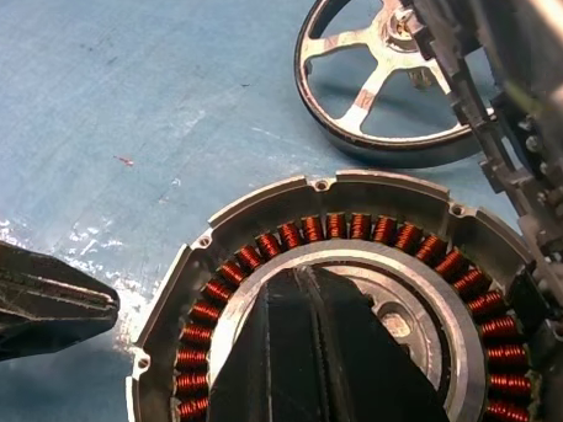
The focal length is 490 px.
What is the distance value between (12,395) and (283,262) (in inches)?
4.07

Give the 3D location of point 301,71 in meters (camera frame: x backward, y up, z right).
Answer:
(-0.183, 0.051, 0.007)

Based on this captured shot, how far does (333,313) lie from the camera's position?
0.250ft

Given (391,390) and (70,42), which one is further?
(70,42)

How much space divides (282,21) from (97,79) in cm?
9.4

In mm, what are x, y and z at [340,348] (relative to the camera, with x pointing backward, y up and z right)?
(-68, -19, 8)

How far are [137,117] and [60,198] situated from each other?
1.92 inches

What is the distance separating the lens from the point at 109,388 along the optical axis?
0.480ft

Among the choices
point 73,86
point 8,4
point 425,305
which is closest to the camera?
point 425,305

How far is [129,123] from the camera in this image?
0.696 feet

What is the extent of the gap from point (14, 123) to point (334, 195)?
0.590 ft

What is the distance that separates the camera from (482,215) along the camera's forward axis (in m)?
0.12

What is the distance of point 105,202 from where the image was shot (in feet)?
0.62

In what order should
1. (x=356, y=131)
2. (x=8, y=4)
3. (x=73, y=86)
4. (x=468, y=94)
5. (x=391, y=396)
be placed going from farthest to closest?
(x=8, y=4)
(x=73, y=86)
(x=356, y=131)
(x=468, y=94)
(x=391, y=396)

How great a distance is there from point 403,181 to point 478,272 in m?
0.03

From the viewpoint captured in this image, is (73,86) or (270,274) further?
(73,86)

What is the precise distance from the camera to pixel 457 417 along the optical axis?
103 mm

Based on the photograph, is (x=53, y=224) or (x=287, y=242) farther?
(x=53, y=224)

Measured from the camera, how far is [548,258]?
96 millimetres

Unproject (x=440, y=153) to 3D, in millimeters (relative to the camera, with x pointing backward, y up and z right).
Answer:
(-164, 19, 52)

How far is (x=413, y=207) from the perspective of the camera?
0.13m

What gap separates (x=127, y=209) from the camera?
0.608 ft
